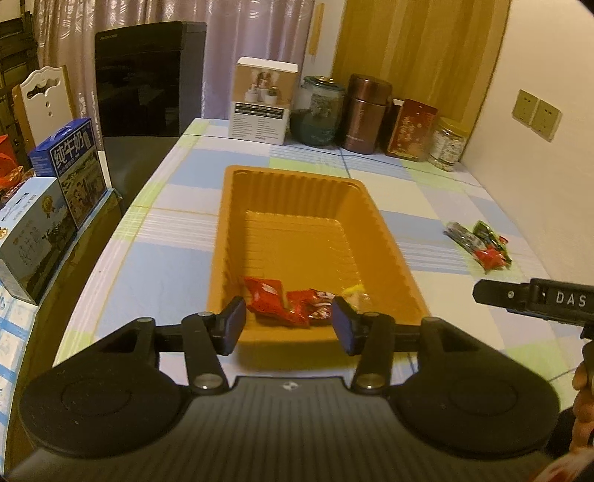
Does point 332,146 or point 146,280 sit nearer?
point 146,280

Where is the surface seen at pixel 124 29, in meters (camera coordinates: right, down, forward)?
(-0.481, -0.602, 0.531)

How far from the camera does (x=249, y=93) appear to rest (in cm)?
54.4

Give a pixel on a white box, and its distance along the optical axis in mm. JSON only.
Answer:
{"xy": [264, 100], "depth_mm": 555}

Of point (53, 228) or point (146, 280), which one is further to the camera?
point (53, 228)

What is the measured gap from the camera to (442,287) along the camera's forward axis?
0.36m

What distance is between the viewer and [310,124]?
61.9 centimetres

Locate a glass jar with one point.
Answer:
[321, 111]

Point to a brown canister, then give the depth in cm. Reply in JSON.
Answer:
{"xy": [366, 113], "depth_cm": 61.1}

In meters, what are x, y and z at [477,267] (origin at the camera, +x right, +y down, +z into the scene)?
(0.335, 0.057, 0.412)

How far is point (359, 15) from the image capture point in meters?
0.52

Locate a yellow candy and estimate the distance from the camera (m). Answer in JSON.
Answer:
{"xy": [355, 291], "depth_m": 0.321}

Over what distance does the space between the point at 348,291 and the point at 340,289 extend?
1.1 cm

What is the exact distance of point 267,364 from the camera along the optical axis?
0.25 m

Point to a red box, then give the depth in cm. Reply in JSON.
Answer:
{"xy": [410, 130], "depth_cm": 64.0}

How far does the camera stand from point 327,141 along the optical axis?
64.9cm

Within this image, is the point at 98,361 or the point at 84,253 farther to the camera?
the point at 84,253

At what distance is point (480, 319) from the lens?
325 millimetres

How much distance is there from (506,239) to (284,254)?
1.573 ft

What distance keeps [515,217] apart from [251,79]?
0.74 metres

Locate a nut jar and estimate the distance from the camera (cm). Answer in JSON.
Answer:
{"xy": [447, 145], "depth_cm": 66.1}

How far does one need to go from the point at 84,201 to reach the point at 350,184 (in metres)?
0.78

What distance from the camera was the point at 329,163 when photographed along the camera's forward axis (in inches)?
23.72
